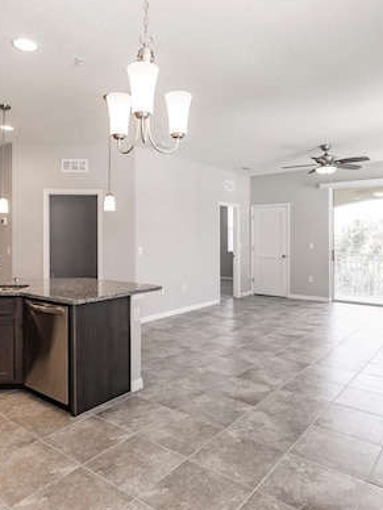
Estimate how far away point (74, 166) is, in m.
5.914
